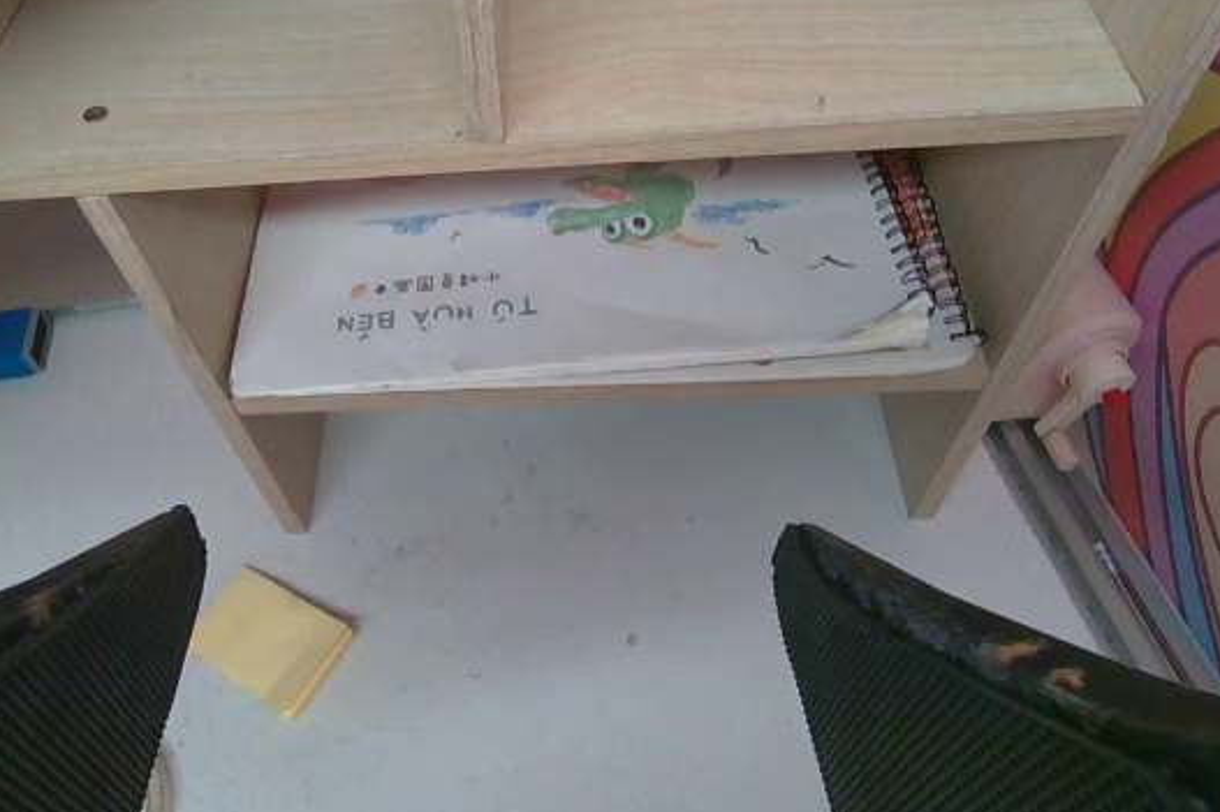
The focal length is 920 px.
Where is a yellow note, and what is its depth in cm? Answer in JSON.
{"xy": [260, 635], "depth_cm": 45.5}
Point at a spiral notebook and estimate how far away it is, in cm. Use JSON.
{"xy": [795, 264], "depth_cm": 37.6}
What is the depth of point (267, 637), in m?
0.454
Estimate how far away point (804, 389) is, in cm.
37.1
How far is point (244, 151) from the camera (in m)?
0.282
